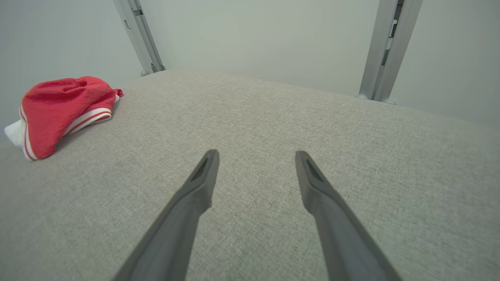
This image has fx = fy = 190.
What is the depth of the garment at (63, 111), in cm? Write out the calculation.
Physical span ≈ 7.9 cm
Endpoints: (44, 81), (76, 132)
Span in pixels = √((76 - 44)² + (132 - 81)²) = 60 px
Distance = focal length · physical span / span in pixels = 190 · 7.9 / 60 = 25.0 cm
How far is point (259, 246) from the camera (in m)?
0.124
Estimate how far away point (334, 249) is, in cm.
6.4
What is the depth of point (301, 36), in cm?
53.4
